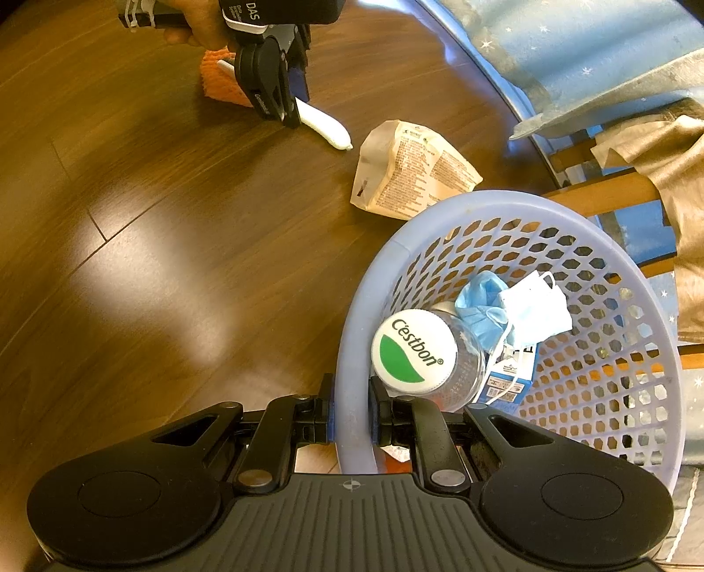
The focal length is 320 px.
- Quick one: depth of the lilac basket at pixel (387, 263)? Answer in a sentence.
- The camera is separated from the lilac basket at pixel (387, 263) by 118 mm.
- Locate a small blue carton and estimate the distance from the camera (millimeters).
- (508, 375), 171 mm
